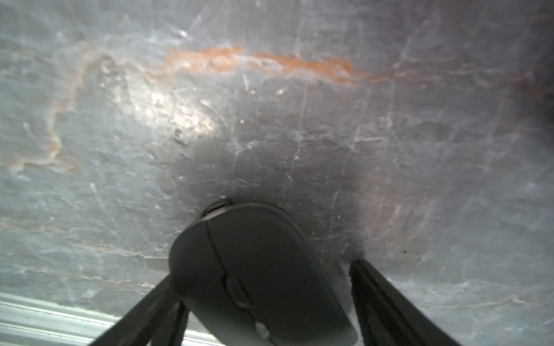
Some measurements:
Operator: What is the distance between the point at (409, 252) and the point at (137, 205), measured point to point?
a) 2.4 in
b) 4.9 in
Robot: b)
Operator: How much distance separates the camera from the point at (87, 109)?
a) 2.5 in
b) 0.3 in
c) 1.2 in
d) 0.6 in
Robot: a)
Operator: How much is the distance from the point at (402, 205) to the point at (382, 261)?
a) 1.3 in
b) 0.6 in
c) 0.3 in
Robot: a)
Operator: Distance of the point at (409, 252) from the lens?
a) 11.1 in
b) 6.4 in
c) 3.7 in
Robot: c)
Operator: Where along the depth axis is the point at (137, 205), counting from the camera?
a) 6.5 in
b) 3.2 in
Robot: b)
